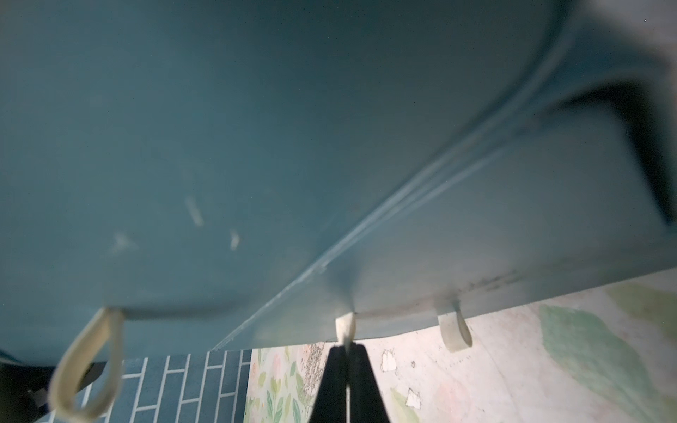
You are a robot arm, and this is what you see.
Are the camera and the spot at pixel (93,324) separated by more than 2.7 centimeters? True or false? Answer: True.
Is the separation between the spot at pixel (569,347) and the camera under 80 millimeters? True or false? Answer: False.
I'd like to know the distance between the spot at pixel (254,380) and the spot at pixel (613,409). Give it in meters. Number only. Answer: 0.581
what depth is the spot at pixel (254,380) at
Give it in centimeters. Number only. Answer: 52.6
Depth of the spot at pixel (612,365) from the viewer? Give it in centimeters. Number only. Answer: 11.2
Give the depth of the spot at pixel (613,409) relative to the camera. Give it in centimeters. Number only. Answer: 11.0
